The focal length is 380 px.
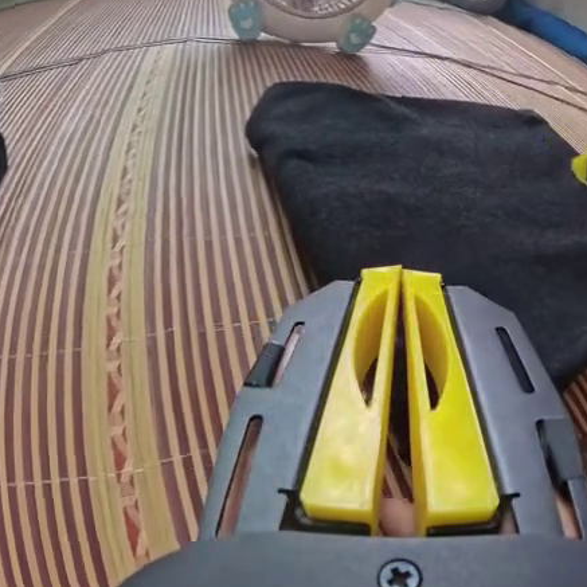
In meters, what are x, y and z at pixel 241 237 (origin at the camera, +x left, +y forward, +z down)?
(0.044, 0.313, -0.045)

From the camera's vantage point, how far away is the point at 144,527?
0.625ft

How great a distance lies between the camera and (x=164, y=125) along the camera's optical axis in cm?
40.4

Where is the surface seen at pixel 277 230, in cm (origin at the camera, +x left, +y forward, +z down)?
(1.5, 32.1, -5.3)

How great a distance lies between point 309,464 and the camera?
71 millimetres

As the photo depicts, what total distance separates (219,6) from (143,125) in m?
0.708

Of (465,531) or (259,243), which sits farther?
(259,243)

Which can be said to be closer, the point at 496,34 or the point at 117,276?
the point at 117,276

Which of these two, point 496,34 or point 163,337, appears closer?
point 163,337

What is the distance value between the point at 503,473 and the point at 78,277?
30.2 cm

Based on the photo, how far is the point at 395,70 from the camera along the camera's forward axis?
595 millimetres

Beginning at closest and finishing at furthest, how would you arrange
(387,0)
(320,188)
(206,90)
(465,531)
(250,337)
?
(465,531) < (250,337) < (320,188) < (206,90) < (387,0)

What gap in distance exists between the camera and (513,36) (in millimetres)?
1056

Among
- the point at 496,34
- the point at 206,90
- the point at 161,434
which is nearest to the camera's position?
the point at 161,434

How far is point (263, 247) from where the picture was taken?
30.8 cm

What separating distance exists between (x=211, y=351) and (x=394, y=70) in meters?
0.596

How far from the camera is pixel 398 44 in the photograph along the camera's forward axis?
2.338 ft

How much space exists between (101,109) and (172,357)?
1.165 ft

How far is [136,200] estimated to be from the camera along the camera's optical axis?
328mm

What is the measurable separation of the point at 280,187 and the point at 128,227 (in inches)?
5.27

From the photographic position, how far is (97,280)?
0.277 metres

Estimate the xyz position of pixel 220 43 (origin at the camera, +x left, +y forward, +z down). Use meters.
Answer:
(0.156, 0.602, -0.436)

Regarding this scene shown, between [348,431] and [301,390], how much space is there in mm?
15
